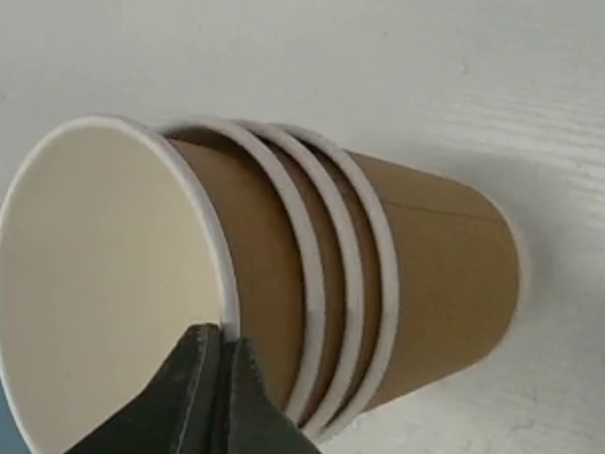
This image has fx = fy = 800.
Prompt: Does the camera see the spot at pixel column 460, row 35 at a greater distance than the spot at pixel column 226, row 21?
Response: No

Prompt: What depth would a depth sensor at the camera report for the spot at pixel column 593, row 382? [centimetres] No need to be exact.
Response: The camera is 28cm from the spot at pixel column 593, row 382.

Prompt: So which is further, the spot at pixel column 200, row 348 or the spot at pixel column 55, row 331?
Response: The more distant is the spot at pixel column 55, row 331.

Prompt: Give me the range from the camera to the spot at pixel column 119, row 156. [centimetres] No need to be exact.
Response: Around 18cm.

Prompt: Is the spot at pixel column 148, row 261 at less than 40cm from the camera?
Response: Yes

